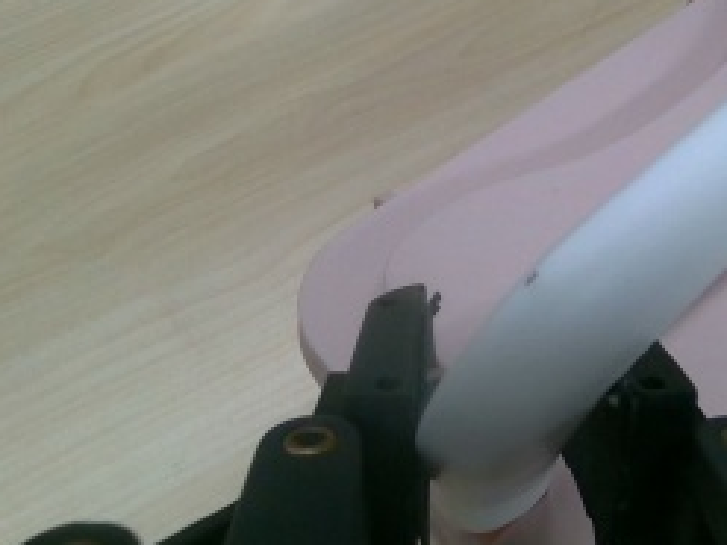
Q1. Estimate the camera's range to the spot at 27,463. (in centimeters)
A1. 28.8 cm

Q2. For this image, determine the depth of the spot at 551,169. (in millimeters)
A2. 165 mm

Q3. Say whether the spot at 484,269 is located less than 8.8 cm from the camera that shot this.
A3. no

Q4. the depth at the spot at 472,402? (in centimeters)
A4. 7.8 cm

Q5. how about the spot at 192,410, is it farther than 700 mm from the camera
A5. no

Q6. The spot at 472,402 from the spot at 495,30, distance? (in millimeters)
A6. 319 mm

